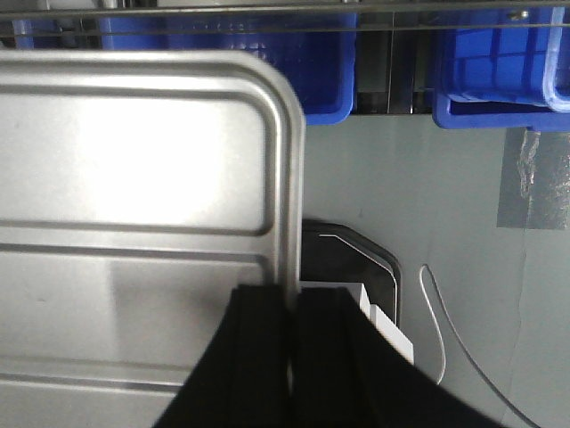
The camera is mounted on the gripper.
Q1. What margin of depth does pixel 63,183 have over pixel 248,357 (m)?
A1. Around 0.047 meters.

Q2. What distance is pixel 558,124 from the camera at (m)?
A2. Around 0.554 meters.

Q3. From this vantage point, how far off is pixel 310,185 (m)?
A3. Around 1.020 meters.

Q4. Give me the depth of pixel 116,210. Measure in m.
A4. Around 0.138 meters.

